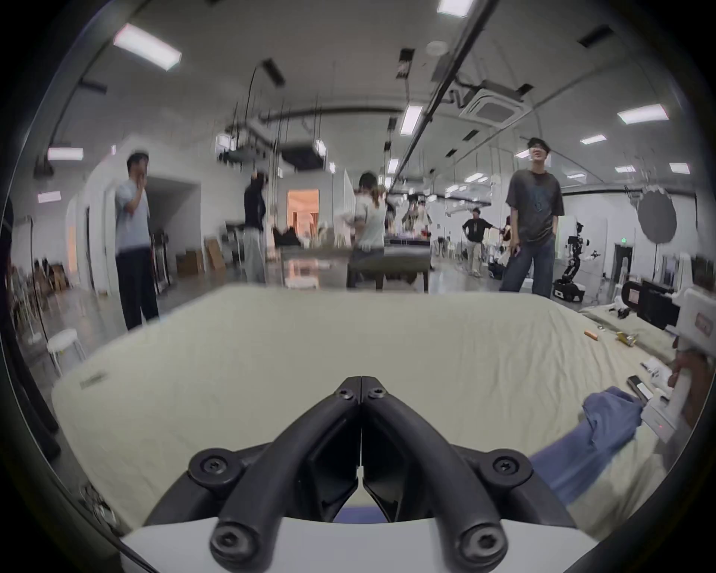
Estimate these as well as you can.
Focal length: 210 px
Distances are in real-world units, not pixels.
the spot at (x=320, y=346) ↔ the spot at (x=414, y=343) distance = 0.26 metres.
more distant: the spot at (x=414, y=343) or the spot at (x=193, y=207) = The spot at (x=193, y=207).
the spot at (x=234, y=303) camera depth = 0.83 metres.
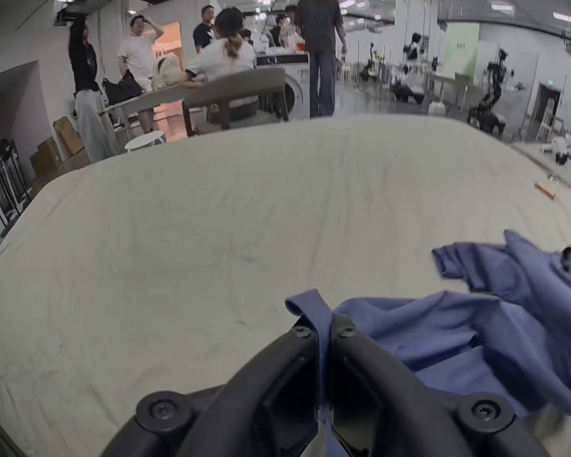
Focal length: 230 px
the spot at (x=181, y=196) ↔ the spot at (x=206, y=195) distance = 0.06 metres.
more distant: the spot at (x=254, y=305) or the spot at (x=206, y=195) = The spot at (x=206, y=195).
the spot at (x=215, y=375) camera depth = 0.18 metres.
